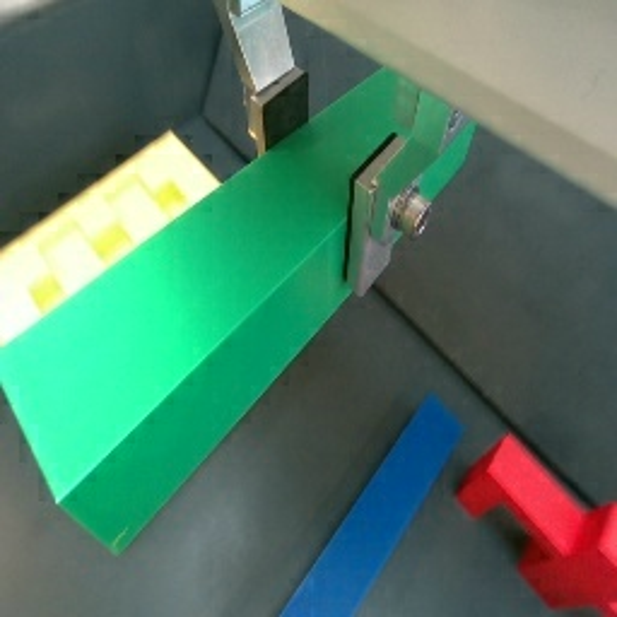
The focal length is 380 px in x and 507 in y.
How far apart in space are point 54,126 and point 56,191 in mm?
57

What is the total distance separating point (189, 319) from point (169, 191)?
0.320m

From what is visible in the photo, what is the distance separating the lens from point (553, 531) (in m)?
0.264

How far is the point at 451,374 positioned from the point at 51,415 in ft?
1.195

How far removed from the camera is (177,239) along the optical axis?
13.2 centimetres

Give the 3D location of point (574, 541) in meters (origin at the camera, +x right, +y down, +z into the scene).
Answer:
(0.191, 0.122, 0.261)

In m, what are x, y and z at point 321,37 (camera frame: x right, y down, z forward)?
(0.023, -0.235, 0.432)

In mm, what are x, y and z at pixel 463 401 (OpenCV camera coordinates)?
(162, 70, 374)

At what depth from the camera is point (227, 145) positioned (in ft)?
1.682

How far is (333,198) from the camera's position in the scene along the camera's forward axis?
5.67 inches

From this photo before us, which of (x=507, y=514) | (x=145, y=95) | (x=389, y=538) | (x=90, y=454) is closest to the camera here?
(x=90, y=454)

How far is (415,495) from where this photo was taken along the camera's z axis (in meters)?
0.298

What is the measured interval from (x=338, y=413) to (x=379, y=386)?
0.048 meters

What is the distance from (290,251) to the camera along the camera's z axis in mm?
129

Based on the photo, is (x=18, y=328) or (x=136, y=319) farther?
(x=18, y=328)

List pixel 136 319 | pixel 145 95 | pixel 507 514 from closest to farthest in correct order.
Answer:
pixel 136 319
pixel 507 514
pixel 145 95

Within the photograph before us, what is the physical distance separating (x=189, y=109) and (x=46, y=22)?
0.577 ft

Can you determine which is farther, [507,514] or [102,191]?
[102,191]

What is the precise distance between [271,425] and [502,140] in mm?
294

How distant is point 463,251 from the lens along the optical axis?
371 mm

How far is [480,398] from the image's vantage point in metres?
0.377

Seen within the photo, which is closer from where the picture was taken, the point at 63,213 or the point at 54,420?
the point at 54,420

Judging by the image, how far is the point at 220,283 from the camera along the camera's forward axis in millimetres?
121
